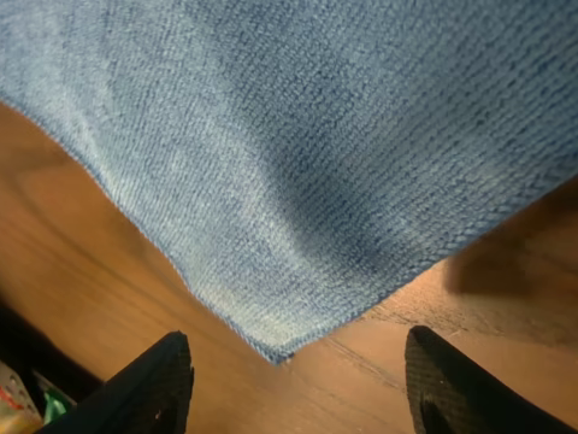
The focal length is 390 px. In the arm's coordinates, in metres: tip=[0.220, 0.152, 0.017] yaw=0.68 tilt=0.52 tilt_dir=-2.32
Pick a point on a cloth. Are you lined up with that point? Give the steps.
Cloth: pixel (313, 136)
Spot straight below the gripper: (335, 294)
Gap right in the picture: about -0.009 m
Gap up in the picture: about 0.047 m
Picture right, in the arm's axes = (cos(yaw), sin(yaw)) = (cos(0.68), sin(0.68)) = (0.778, 0.629)
Picture up, in the arm's axes = (-sin(yaw), cos(yaw)) = (-0.629, 0.778)
Move = gap right * picture right + gap up * picture up = -0.009 * (0.778, 0.629) + 0.047 * (-0.629, 0.778) = (-0.037, 0.031) m
New position = tip + move = (0.220, 0.152) + (-0.037, 0.031) = (0.183, 0.183) m
Distance to move = sqrt((-0.037)^2 + 0.031^2) = 0.048 m
Lined up (within 0.02 m)? 0.048 >= 0.02, so no
